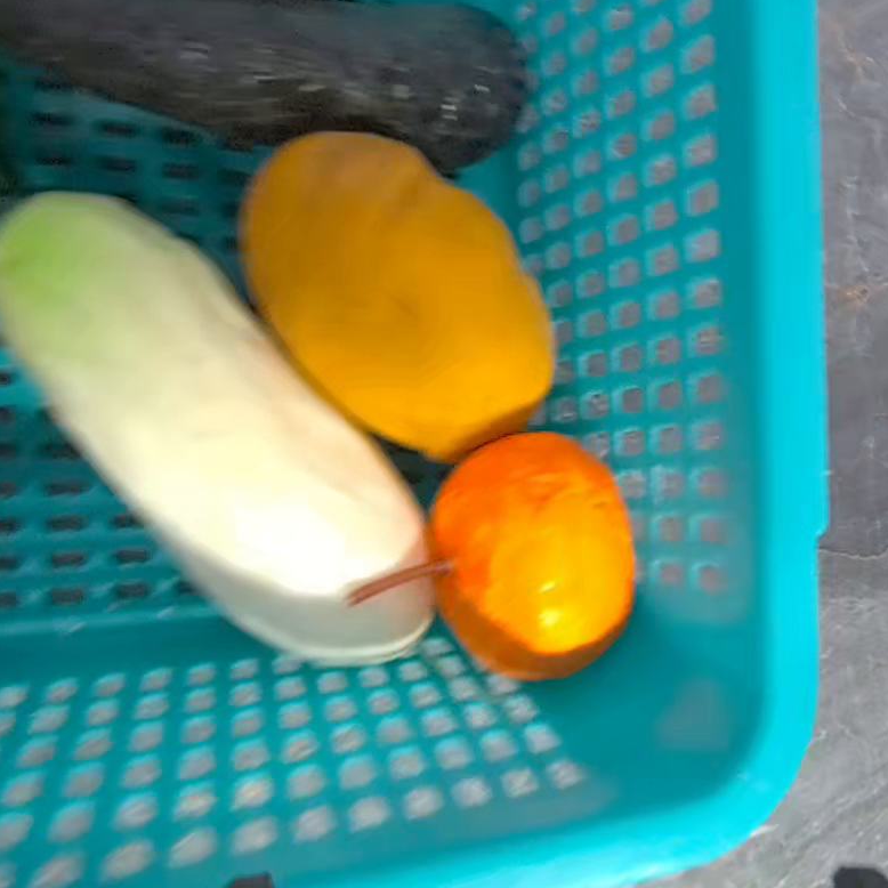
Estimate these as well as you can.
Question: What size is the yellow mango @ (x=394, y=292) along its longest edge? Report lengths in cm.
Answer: Around 8.4 cm.

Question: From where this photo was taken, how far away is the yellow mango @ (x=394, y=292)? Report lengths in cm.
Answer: Around 17.9 cm.

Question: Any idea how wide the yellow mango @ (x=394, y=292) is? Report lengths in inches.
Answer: Around 2.3 in.

